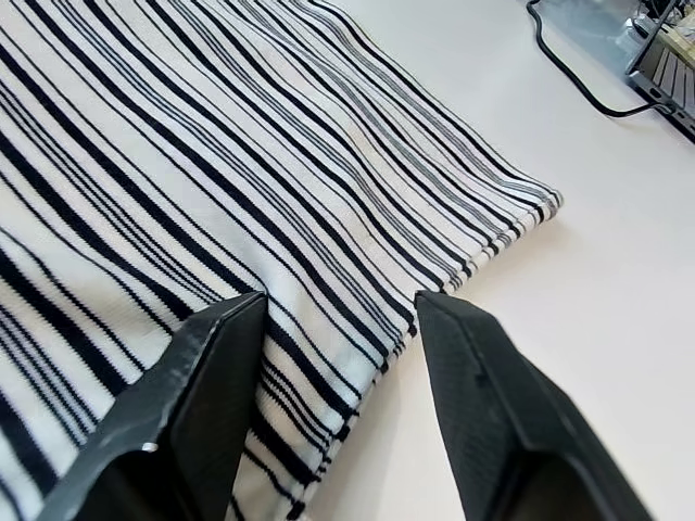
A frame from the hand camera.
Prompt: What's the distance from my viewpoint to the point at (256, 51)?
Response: Estimated at 6 inches.

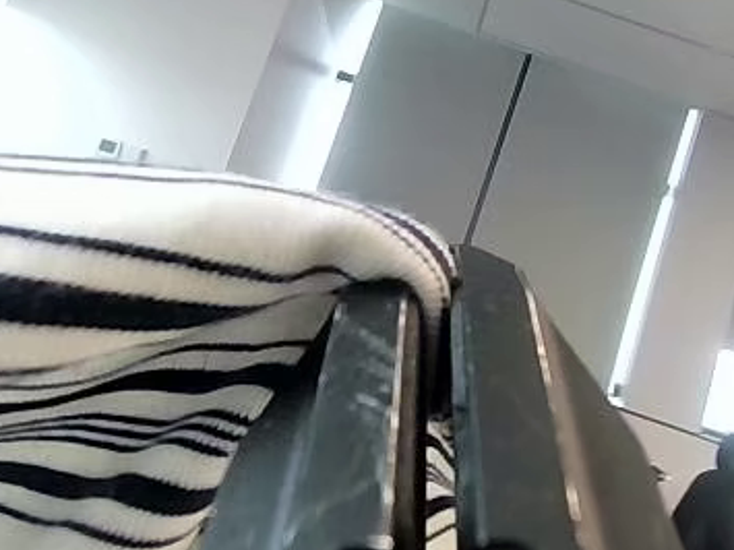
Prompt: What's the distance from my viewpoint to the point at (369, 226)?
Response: Estimated at 3 inches.

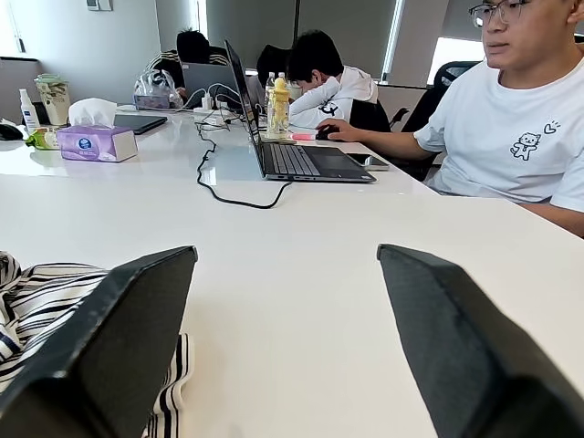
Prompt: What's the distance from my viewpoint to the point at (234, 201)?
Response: Estimated at 19 inches.

